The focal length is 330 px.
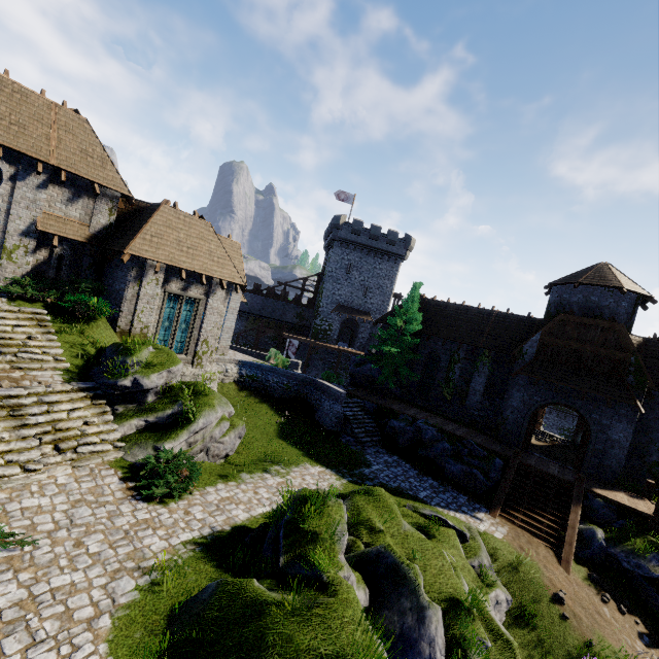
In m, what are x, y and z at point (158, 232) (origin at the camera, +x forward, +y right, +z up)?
(17.23, -8.97, 5.09)

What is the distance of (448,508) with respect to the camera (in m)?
15.5

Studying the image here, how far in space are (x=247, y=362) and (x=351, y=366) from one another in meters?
9.07

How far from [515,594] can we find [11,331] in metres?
21.0

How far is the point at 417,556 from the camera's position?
10.4 meters

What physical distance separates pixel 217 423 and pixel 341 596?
850 centimetres

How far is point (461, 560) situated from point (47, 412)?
48.7 feet

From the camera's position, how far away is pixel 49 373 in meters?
12.0

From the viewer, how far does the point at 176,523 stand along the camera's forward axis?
368 inches

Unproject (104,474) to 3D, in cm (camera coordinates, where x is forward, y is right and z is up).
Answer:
(1018, -695, -447)

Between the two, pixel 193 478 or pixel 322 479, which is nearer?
pixel 193 478

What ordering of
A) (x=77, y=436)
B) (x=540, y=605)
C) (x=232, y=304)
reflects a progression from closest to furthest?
(x=77, y=436) → (x=540, y=605) → (x=232, y=304)

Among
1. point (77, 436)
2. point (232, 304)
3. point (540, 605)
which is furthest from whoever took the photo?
point (232, 304)

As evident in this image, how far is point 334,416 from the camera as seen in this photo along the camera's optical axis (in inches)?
858

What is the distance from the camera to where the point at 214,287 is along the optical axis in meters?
19.8

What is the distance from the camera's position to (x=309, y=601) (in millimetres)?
6691

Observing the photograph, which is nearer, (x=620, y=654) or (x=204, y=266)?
(x=620, y=654)

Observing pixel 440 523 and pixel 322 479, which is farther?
pixel 322 479

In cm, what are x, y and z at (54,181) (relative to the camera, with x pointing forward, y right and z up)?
(1555, -1300, 698)

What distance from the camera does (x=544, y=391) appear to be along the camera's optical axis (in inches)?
814

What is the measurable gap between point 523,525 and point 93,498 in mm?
17511

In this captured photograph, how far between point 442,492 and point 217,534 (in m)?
12.0

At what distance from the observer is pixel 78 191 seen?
16328mm
